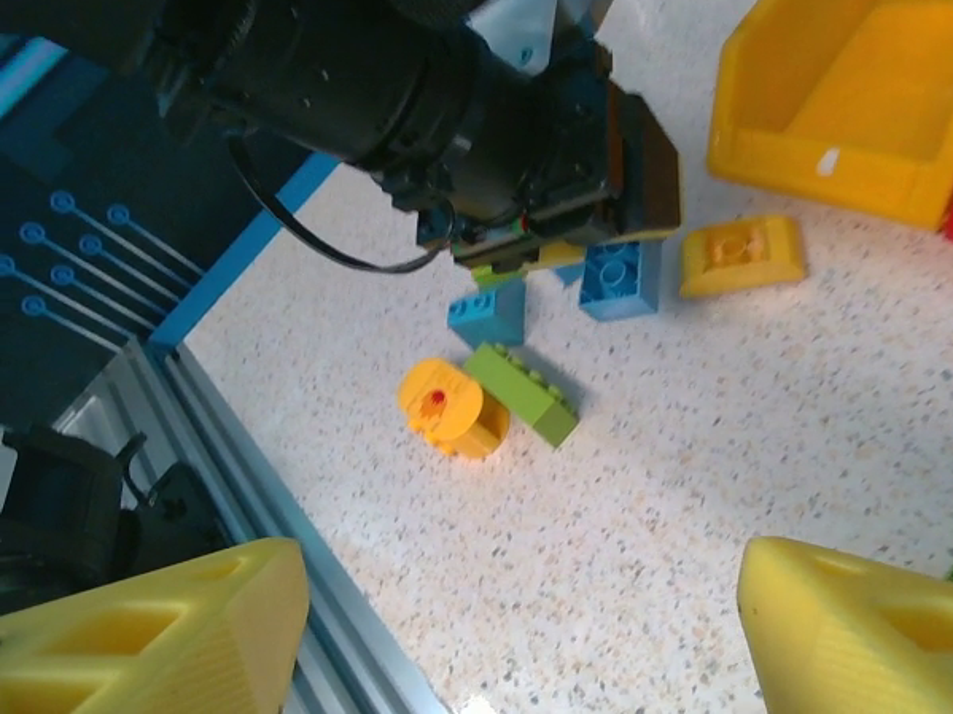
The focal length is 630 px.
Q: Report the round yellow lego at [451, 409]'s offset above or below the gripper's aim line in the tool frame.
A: down by 4.4 inches
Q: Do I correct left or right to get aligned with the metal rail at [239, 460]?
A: left
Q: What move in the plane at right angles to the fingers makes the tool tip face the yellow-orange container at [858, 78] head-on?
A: right by 7.8 inches; up by 1.9 inches
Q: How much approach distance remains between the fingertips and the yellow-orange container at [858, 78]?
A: approximately 12.6 inches
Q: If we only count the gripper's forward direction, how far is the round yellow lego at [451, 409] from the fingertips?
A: approximately 8.6 inches
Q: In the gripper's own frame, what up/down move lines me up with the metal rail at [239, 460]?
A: down by 8.1 inches
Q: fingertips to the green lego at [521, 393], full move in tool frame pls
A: right by 0.1 inches; down by 3.8 inches; forward by 8.2 inches
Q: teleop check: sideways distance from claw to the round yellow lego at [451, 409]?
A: left by 1.4 inches
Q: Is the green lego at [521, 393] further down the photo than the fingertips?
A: no
